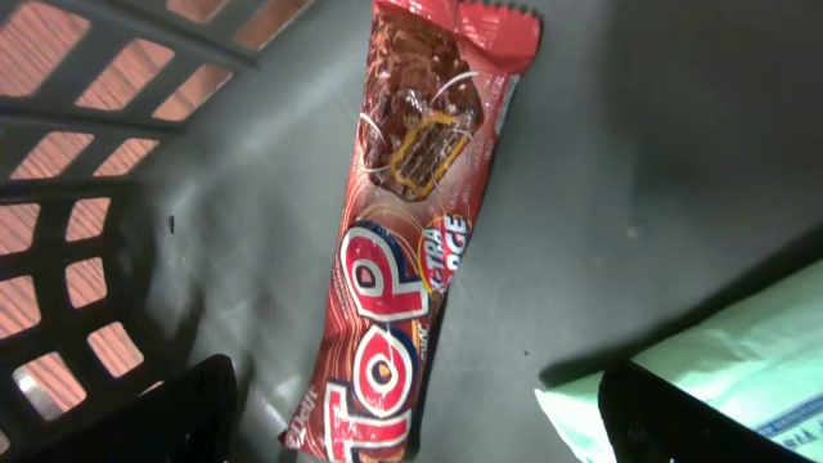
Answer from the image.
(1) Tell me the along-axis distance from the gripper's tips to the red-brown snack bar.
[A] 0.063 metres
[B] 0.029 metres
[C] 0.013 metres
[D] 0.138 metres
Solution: A
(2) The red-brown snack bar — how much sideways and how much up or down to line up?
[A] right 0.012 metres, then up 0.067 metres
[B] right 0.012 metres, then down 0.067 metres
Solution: A
